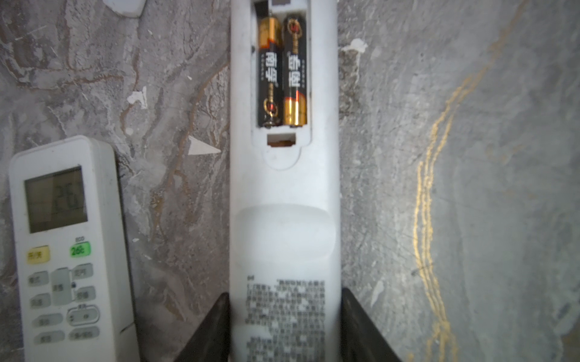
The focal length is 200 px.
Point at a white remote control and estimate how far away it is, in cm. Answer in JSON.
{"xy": [284, 219], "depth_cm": 8.2}
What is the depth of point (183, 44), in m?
0.12
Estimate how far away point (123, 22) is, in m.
0.12
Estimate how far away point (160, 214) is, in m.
0.11
